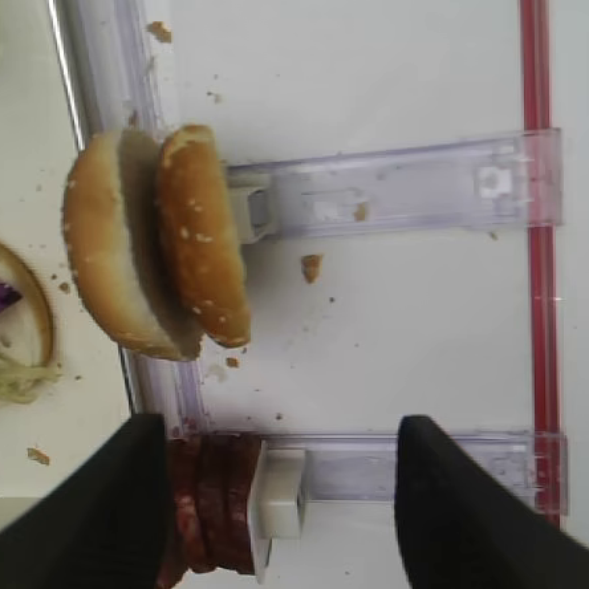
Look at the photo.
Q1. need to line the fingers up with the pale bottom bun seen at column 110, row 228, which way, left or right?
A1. left

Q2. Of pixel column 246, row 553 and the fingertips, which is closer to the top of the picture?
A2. The fingertips.

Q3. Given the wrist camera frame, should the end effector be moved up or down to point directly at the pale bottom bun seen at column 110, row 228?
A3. up

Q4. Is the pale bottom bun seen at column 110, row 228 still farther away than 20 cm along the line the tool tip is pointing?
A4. No.

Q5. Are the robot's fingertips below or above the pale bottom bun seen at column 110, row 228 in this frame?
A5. Below.

